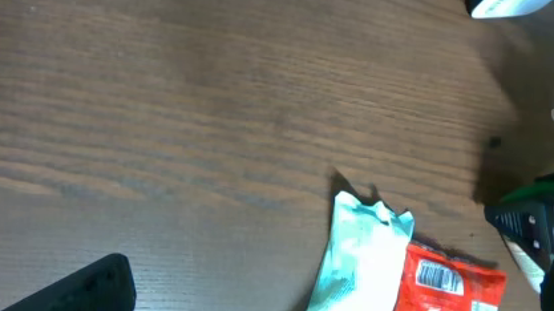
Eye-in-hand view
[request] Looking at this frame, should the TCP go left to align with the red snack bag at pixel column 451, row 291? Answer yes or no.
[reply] no
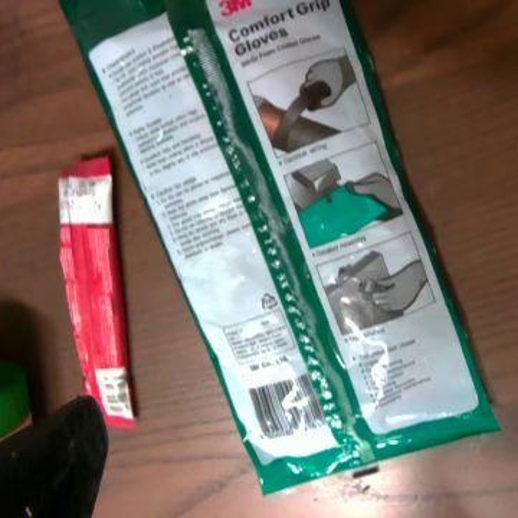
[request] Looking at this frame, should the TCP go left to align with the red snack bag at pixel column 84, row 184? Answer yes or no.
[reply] yes
